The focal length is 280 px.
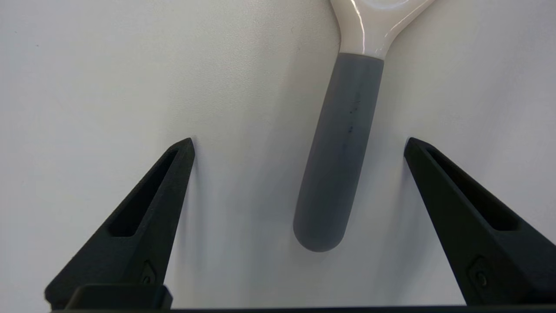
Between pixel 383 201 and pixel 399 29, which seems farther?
pixel 383 201

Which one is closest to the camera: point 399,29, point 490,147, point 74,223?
point 399,29

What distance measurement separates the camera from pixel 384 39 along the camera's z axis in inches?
3.97

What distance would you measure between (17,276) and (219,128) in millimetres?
150

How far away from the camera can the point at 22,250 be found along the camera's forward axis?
152 millimetres

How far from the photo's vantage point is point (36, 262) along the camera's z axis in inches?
6.11

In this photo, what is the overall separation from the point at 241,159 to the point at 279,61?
0.046 m

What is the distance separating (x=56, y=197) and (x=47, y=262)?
4.5 centimetres

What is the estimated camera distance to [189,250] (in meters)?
0.149

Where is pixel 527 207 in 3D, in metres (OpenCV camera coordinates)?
(0.120, 0.023, 0.135)

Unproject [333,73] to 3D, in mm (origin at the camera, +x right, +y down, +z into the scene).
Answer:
(19, -33, 106)

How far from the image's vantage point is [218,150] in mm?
129

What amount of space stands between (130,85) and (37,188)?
7.6 centimetres

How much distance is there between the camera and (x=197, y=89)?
0.119m

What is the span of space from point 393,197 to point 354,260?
0.041 meters

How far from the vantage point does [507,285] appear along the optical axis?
67 mm

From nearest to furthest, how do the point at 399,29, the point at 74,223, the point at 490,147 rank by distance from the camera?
1. the point at 399,29
2. the point at 490,147
3. the point at 74,223

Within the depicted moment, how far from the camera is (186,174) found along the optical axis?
0.366ft

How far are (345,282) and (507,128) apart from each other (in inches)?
4.27

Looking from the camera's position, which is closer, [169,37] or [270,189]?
[169,37]

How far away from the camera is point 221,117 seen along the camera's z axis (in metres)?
0.124

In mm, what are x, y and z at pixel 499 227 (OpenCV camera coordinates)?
(61, 19, 78)

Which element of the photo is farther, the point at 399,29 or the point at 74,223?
the point at 74,223
